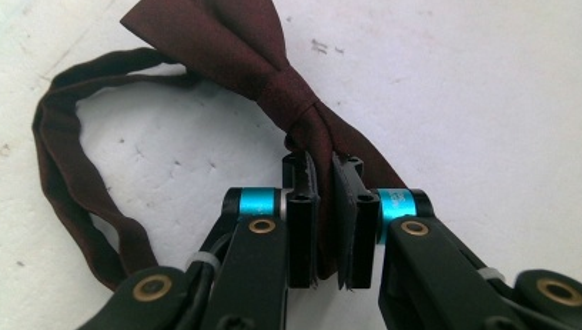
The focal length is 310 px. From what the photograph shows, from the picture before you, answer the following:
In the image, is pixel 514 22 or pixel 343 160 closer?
pixel 343 160

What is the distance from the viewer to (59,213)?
0.115m

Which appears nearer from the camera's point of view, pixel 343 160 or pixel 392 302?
pixel 392 302

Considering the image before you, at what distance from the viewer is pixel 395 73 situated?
14.3 centimetres

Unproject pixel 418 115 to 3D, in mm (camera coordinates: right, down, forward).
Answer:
(57, -22, 137)

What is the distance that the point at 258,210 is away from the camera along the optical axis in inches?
3.15

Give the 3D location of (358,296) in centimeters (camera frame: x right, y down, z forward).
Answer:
(2.4, 4.6, 10.9)

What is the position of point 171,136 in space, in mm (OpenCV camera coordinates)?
(-50, -12, 129)

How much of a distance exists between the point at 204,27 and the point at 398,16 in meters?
0.104

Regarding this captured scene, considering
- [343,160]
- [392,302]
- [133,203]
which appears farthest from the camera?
[133,203]

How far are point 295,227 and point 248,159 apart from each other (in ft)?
0.183

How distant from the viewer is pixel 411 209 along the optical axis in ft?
0.259

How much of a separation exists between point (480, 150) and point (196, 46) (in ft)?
0.398

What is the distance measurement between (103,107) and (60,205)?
4.3 centimetres

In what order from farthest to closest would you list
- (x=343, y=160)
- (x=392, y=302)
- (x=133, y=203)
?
(x=133, y=203)
(x=343, y=160)
(x=392, y=302)

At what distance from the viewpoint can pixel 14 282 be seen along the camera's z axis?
4.33 inches

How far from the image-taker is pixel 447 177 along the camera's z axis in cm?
12.9

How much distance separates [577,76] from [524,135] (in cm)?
4.6

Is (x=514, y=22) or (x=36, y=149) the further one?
(x=514, y=22)

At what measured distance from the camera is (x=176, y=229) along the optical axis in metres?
0.118

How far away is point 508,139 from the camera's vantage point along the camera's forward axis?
136 millimetres

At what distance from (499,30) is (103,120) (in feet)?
0.628

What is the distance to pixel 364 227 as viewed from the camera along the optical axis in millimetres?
77
